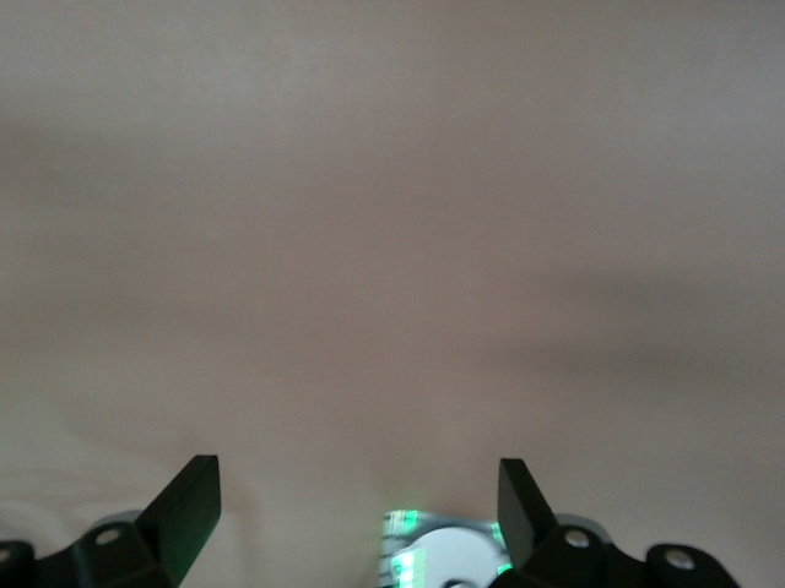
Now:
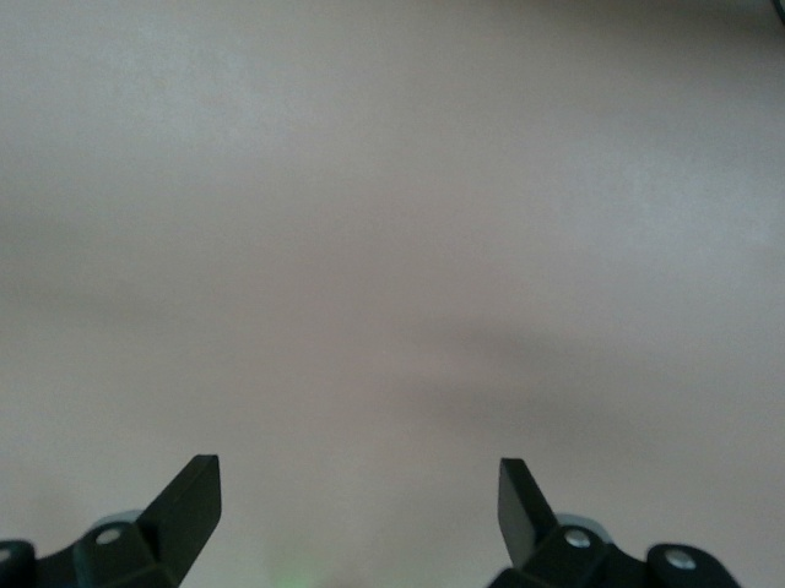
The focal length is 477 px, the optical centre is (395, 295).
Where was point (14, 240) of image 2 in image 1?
[119, 219]
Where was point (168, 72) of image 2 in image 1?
[219, 34]
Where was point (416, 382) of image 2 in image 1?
[497, 302]
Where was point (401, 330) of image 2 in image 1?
[475, 251]
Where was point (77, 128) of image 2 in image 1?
[151, 105]
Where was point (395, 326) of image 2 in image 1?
[469, 248]
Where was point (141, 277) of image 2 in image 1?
[228, 235]
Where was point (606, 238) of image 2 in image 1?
[688, 120]
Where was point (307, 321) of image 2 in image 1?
[382, 255]
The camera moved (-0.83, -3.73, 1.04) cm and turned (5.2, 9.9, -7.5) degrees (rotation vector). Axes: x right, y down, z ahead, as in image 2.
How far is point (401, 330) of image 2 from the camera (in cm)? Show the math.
In image 1: (475, 251)
Lens distortion: small
Corrected for the turn = (475, 251) rotated by (-5.2, -9.9, 7.5) degrees = (394, 300)
Shift in y = 300 − 330 = -30 px
Pixels from centre = 300 − 295 = 5 px
Depth = (focal length × move down − pixels from centre × move ahead) / shift = (477 × (-3.73) − 5 × 1.04) / (-30) = (-1779.21 − 5.2) / (-30) = -1784.41 / (-30) = 59.5 cm
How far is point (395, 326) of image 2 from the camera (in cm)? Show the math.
In image 1: (469, 248)
Lens distortion: small
Corrected for the turn = (469, 248) rotated by (-5.2, -9.9, 7.5) degrees = (389, 296)
Shift in y = 296 − 326 = -30 px
Pixels from centre = 296 − 295 = 1 px
Depth = (focal length × move down − pixels from centre × move ahead) / shift = (477 × (-3.73) − 1 × 1.04) / (-30) = (-1779.21 − 1.04) / (-30) = -1780.25 / (-30) = 59.3 cm
